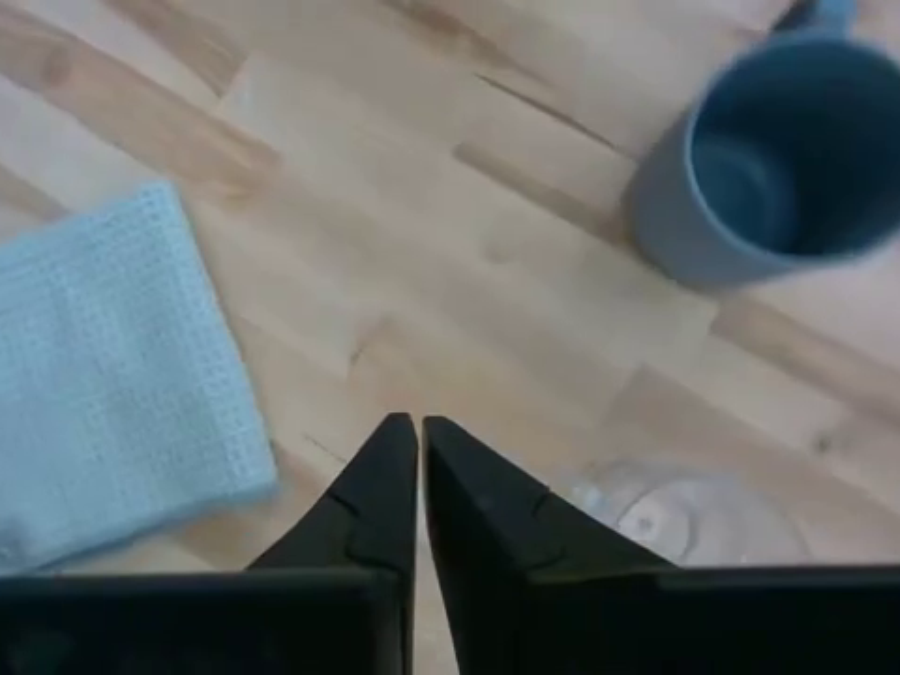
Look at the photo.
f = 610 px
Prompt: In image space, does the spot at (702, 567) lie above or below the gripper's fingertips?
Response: below

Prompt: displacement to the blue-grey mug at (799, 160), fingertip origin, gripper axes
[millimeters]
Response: 183 mm right, 33 mm up, 190 mm forward

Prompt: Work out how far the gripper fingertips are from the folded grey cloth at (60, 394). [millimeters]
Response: 279 mm

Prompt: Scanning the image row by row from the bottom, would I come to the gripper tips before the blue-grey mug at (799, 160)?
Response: yes

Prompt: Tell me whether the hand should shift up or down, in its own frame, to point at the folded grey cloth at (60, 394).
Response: down

